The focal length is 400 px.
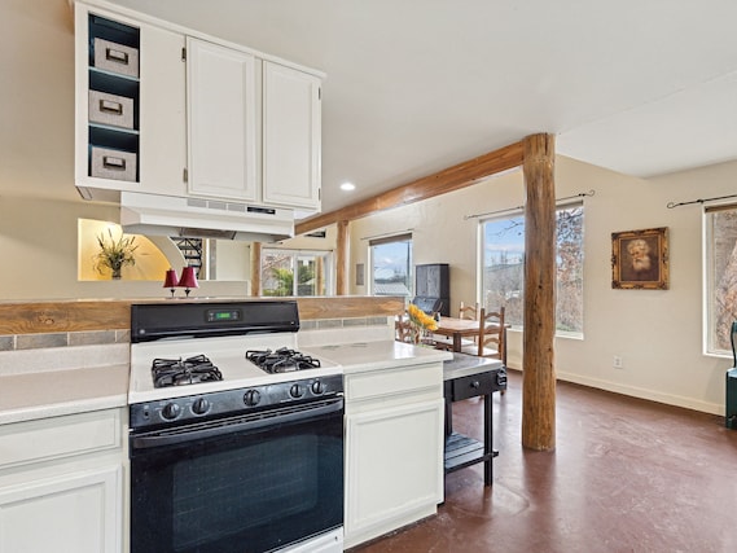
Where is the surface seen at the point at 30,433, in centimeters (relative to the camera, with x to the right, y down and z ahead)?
(-100, 47, 124)

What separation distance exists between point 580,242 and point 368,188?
8.89ft

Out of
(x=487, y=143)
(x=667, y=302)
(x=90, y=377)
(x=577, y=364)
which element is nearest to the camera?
(x=90, y=377)

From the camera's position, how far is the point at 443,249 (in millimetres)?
6714

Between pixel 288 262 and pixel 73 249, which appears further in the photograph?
pixel 288 262

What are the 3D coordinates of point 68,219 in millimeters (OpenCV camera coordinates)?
(-4255, -809, 5906)

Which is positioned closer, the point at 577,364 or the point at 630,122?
the point at 630,122

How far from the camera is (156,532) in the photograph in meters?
1.37

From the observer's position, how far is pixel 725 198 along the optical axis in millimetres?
3604

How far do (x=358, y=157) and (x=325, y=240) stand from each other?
631 centimetres

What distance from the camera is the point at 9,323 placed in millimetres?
1654

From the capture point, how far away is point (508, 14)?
1.70m

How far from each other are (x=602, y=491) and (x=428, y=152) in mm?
2850

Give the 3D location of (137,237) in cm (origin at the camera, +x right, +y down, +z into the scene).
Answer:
(-370, -63, 666)

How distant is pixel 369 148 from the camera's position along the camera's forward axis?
11.7 ft

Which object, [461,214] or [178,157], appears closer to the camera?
[178,157]

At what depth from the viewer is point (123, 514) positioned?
1.36 meters

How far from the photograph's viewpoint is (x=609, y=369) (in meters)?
4.50

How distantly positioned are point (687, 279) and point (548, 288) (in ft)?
6.74

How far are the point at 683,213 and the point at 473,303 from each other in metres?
2.87

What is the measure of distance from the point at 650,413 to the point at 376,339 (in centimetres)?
304

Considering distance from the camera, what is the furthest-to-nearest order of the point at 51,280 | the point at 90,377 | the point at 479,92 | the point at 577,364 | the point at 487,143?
the point at 51,280, the point at 577,364, the point at 487,143, the point at 479,92, the point at 90,377

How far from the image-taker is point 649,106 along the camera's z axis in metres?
2.58
